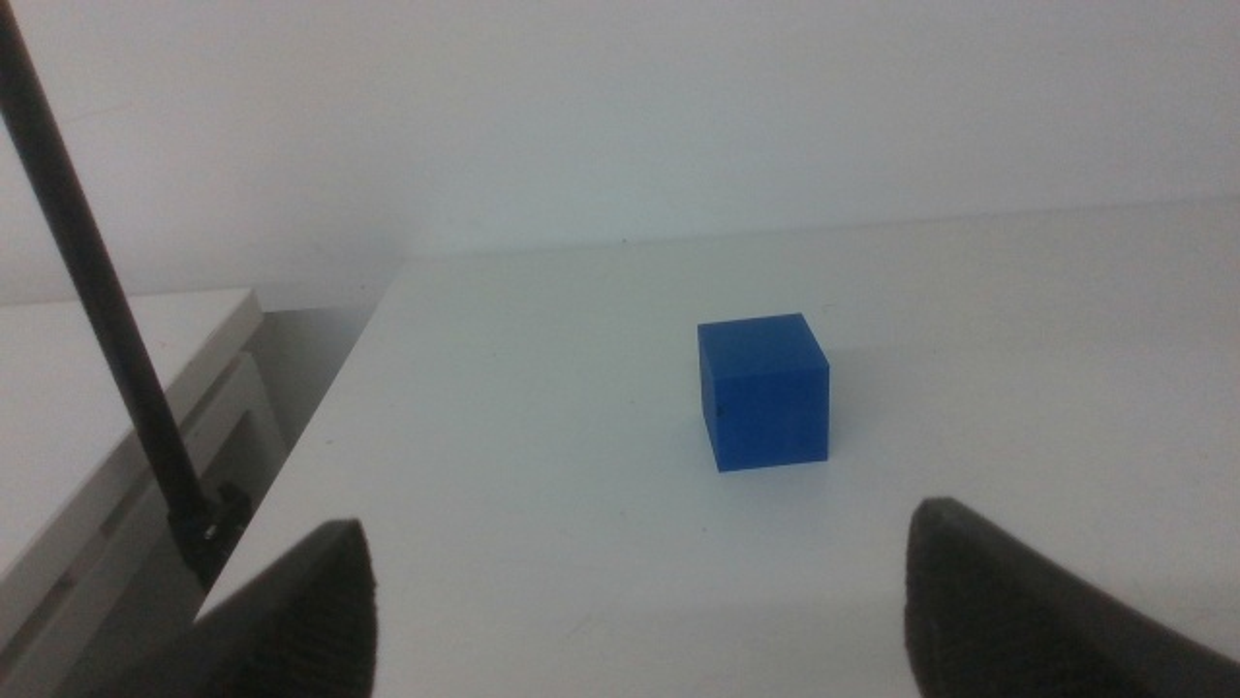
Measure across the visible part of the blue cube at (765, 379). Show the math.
True size ≈ 6.7 cm
Opposite edges: (758, 319), (775, 465)
Size in the image = √((775 - 758)² + (465 - 319)²) = 147 px
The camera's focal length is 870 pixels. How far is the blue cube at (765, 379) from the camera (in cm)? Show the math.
Distance = focal length · true size / size in the image = 870 · 6.7 / 147 = 39.7 cm
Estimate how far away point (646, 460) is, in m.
0.417
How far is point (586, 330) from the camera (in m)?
0.540
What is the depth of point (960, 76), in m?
0.574
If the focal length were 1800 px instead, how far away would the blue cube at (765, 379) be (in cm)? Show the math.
Distance = focal length · true size / size in the image = 1800 · 6.7 / 147 = 82.0 cm
